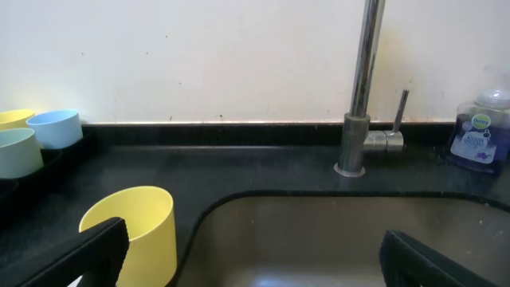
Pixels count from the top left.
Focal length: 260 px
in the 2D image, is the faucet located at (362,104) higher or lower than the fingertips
Higher
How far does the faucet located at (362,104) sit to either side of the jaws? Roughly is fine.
6in right
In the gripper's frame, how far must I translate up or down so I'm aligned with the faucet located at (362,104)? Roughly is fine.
2in down
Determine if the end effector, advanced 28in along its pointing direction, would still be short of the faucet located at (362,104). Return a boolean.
False
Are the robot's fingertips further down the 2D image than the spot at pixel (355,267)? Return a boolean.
False
